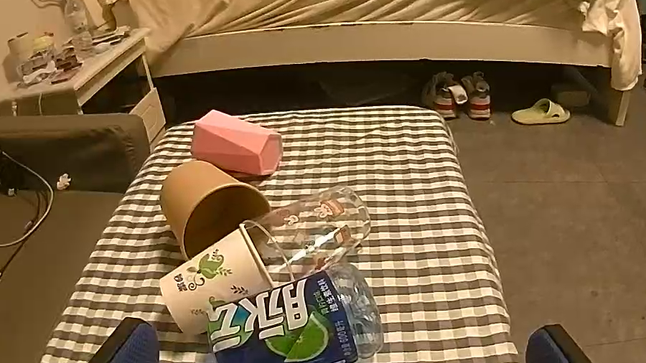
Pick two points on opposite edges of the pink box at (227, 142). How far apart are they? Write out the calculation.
True size ≈ 10.9 cm
Edge pixels: (193, 130), (280, 162)
Size in pixels = √((280 - 193)² + (162 - 130)²) = 93 px
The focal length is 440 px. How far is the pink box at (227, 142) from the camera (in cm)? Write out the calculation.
Distance from the camera = focal length × true size / size in pixels = 440 × 10.9 / 93 = 51.6 cm
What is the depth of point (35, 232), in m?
0.764
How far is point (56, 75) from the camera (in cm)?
104.0
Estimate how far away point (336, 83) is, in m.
1.790
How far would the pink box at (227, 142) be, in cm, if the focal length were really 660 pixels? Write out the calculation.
Distance from the camera = focal length × true size / size in pixels = 660 × 10.9 / 93 = 77.4 cm
